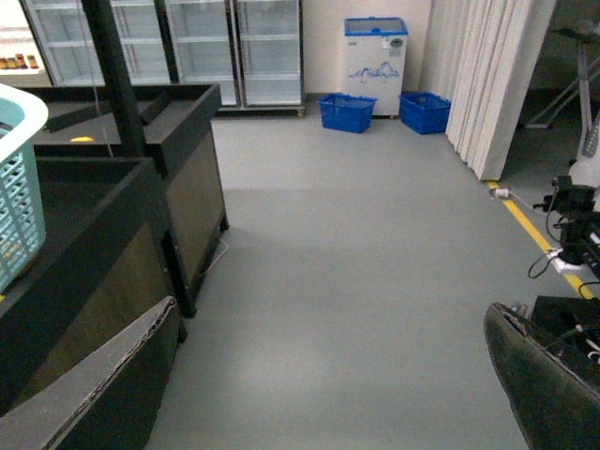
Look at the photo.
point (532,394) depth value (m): 0.081
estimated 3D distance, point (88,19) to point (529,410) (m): 1.166
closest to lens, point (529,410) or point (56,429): point (56,429)
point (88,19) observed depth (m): 0.921
